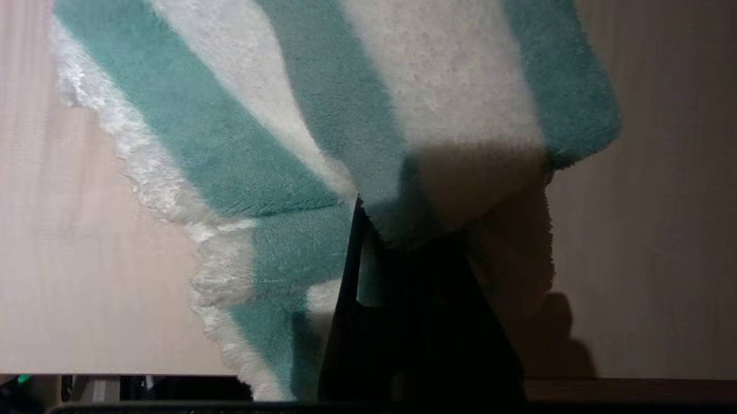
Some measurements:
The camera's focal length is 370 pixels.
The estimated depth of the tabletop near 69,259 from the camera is 19.3cm.
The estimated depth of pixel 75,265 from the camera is 19.3cm.
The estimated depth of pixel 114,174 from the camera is 19.4cm.
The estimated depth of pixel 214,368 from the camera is 19.3cm.
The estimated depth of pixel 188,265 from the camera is 19.3cm.
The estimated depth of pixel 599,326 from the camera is 17.5cm.
